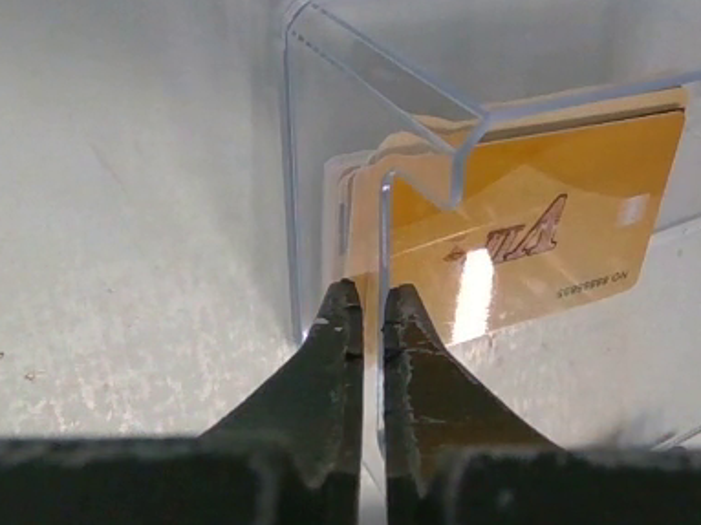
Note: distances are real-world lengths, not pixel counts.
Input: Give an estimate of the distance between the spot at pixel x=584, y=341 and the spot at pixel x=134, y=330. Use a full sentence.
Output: The distance of the spot at pixel x=584, y=341 from the spot at pixel x=134, y=330 is about 14.7 cm.
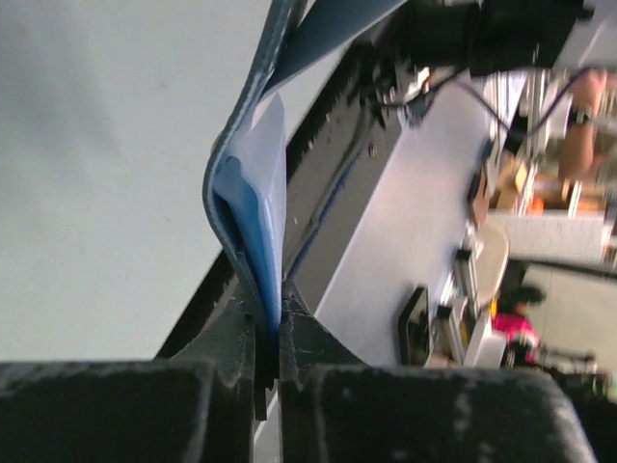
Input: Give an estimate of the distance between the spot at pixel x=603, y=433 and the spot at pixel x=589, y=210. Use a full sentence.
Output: The distance of the spot at pixel x=603, y=433 from the spot at pixel x=589, y=210 is about 365.2 cm.
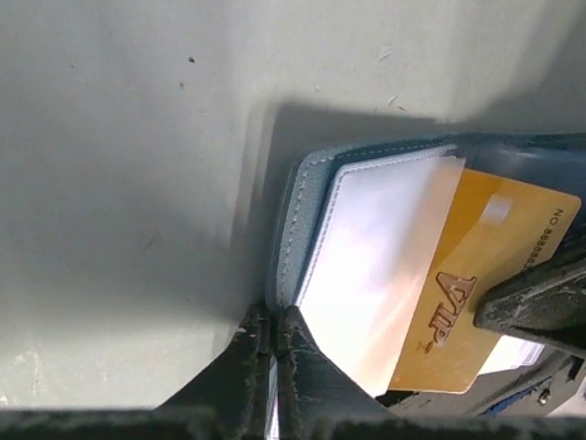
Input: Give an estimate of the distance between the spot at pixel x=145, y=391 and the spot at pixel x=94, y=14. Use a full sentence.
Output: The distance of the spot at pixel x=145, y=391 from the spot at pixel x=94, y=14 is about 9.2 cm.
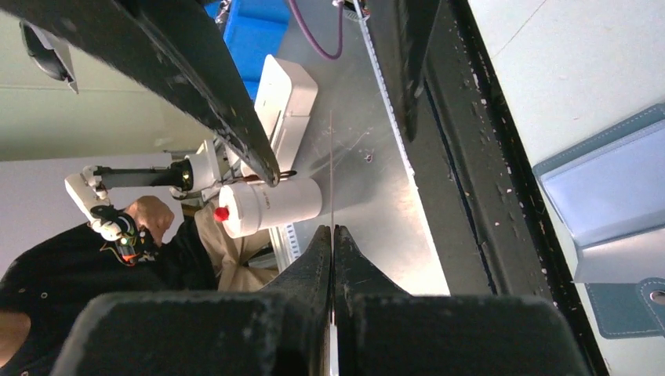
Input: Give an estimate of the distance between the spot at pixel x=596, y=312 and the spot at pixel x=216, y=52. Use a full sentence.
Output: The distance of the spot at pixel x=596, y=312 from the spot at pixel x=216, y=52 is about 32.1 cm.
